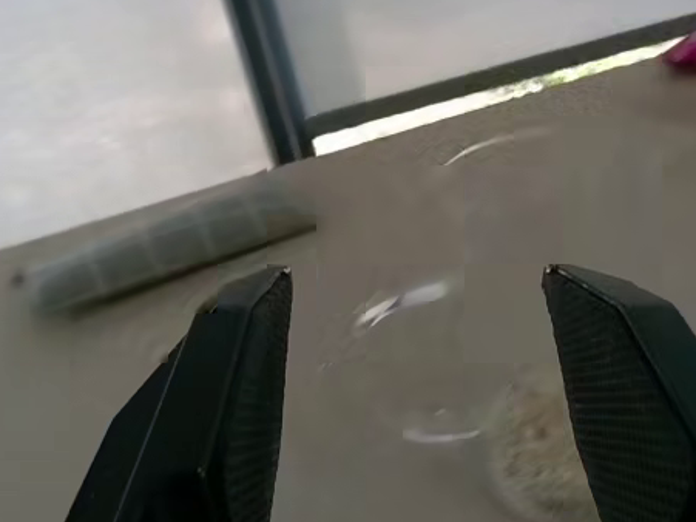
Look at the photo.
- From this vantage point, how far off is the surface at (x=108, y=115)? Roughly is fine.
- I'd say 80 centimetres.
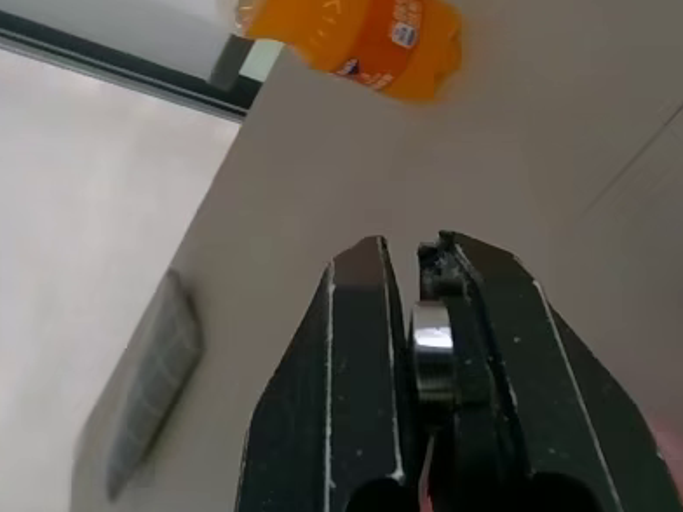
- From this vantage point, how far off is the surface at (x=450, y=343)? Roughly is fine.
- I'd say 7 centimetres.
